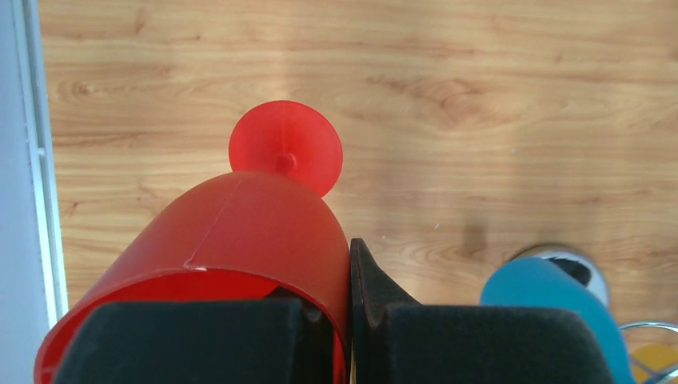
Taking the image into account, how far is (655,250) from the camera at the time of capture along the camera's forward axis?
437 mm

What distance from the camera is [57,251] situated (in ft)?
1.279

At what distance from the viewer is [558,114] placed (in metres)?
0.400

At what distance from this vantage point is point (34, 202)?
0.384 metres

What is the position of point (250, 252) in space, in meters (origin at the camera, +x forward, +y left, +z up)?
(0.084, 0.023, -0.014)

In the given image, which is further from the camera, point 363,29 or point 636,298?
point 636,298

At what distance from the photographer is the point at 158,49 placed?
1.163 ft

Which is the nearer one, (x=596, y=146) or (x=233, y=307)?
(x=233, y=307)

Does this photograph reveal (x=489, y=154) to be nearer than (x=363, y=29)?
No

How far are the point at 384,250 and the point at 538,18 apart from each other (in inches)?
12.34

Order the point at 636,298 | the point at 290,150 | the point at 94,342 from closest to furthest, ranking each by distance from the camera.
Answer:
the point at 94,342
the point at 290,150
the point at 636,298

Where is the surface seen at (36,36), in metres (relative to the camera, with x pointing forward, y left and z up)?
(0.346, 0.313, 0.161)

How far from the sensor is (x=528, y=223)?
0.417 metres

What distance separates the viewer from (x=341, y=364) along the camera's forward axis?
8.7 cm

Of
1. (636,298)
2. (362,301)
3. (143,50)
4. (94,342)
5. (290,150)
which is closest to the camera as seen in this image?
(94,342)

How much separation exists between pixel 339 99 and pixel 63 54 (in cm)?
28.5

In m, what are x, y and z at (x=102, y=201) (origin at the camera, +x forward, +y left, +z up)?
(0.373, 0.265, -0.006)

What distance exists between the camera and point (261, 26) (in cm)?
35.9

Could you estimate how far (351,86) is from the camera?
14.81 inches

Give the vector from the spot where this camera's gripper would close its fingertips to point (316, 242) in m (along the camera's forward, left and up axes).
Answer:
(-0.048, 0.008, 0.005)

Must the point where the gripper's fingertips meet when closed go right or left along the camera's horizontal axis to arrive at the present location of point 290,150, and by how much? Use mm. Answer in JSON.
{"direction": "left", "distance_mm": 34}

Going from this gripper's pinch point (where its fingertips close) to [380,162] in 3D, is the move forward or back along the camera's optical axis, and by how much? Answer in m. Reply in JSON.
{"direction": "forward", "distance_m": 0.242}

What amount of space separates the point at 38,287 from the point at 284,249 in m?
0.472

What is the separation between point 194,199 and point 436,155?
331mm

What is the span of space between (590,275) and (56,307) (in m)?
0.637

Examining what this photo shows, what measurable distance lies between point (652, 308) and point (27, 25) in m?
0.800

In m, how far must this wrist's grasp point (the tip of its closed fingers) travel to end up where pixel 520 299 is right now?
0.200
